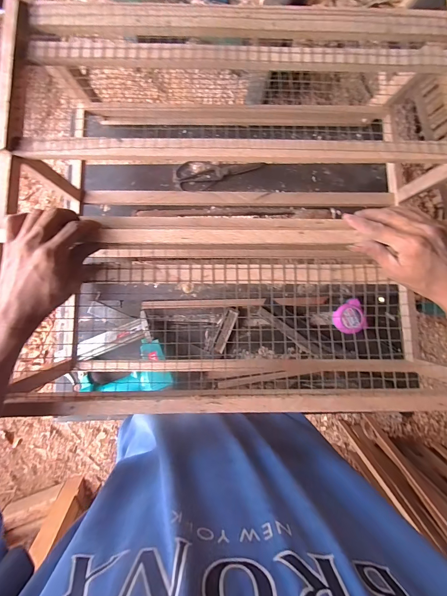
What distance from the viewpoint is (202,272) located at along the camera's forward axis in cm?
37.3

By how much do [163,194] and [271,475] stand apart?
48.6 centimetres

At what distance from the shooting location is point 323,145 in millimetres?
373

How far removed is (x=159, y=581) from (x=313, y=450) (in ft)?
0.834

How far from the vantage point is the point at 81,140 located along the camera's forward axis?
0.364m

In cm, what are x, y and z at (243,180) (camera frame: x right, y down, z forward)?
(4.6, -28.4, 65.6)

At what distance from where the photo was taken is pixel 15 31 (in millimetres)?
347

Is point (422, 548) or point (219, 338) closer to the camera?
point (422, 548)

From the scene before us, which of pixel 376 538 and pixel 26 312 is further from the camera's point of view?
pixel 26 312

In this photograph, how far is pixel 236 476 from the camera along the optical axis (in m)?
0.336

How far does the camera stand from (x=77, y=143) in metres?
0.363

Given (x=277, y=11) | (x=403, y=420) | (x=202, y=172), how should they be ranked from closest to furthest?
(x=277, y=11) < (x=202, y=172) < (x=403, y=420)

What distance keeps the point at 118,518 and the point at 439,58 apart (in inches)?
26.75

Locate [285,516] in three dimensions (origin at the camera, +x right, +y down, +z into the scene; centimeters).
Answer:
(5.3, 18.0, 28.2)

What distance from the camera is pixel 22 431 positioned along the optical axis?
1.410 meters

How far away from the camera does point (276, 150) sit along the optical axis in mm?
369

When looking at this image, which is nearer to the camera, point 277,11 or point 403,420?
point 277,11

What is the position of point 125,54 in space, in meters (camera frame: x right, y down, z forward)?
(-0.136, -0.340, 0.360)

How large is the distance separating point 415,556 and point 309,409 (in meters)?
0.135

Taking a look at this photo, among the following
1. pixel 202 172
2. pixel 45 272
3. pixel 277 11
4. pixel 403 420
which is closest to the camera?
pixel 45 272

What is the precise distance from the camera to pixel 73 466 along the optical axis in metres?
1.429

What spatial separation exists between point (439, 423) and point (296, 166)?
1.305m

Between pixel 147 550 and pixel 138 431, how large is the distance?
39.6 cm
